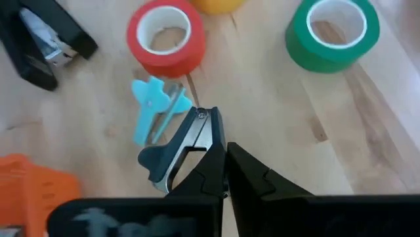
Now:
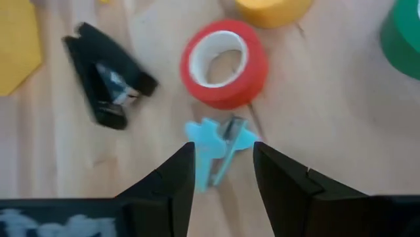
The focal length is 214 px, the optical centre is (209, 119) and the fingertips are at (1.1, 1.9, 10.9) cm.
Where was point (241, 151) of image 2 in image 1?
[177, 114]
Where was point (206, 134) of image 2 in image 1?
[153, 91]
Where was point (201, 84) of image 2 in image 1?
[146, 50]
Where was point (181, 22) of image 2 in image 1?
out of view
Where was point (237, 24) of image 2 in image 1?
[184, 3]
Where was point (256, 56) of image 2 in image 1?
[197, 34]
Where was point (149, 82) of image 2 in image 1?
[88, 44]
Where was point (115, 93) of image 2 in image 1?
[47, 49]
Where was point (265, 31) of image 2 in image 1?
[206, 16]
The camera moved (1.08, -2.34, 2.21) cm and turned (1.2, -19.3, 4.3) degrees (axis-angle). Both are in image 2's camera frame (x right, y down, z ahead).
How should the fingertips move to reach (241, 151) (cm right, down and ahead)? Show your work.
Match in image 1: (177, 114)
Lens distortion: small
Without the rotation = (177, 114) rotated by (-1.2, 19.3, -4.3) degrees = (250, 118)
Parallax in y = 118 − 151 = -33 px
Pixels from centre = 118 − 119 = -1 px
Depth = (focal length × move down − pixels from centre × move ahead) ÷ parallax = (214 × (-2.34) − (-1) × 2.21) ÷ (-33) = (-500.76 − (-2.21)) ÷ (-33) = -498.55 ÷ (-33) = 15.1 cm
Right of the camera = (x − centre x) × depth ÷ focal length = (241 − 209) × 15.1 ÷ 214 = 2.3 cm
Down from the camera = (y − centre y) × depth ÷ focal length = (151 − 119) × 15.1 ÷ 214 = 2.3 cm
Offset = (right, down, depth) − fingertips = (2.3, 2.3, 15.1) − (1.1, 1.9, 10.9) = (1.2, 0.4, 4.2) cm
If I closed now, would that point be between the fingertips? no
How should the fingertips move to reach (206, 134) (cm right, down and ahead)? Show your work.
Match in image 1: (153, 91)
Lens distortion: small
Without the rotation = (153, 91) rotated by (-1.2, 19.3, -4.3) degrees = (225, 98)
Parallax in y = 98 − 134 = -36 px
Pixels from centre = 98 − 119 = -21 px
Depth = (focal length × move down − pixels from centre × move ahead) ÷ parallax = (214 × (-2.34) − (-21) × 2.21) ÷ (-36) = (-500.76 − (-46.41)) ÷ (-36) = -454.35 ÷ (-36) = 12.6 cm
Right of the camera = (x − centre x) × depth ÷ focal length = (206 − 209) × 12.6 ÷ 214 = -0.2 cm
Down from the camera = (y − centre y) × depth ÷ focal length = (134 − 119) × 12.6 ÷ 214 = 0.9 cm
Offset = (right, down, depth) − fingertips = (-0.2, 0.9, 12.6) − (1.1, 1.9, 10.9) = (-1.3, -1.0, 1.7) cm
If I closed now, would that point be between the fingertips? no
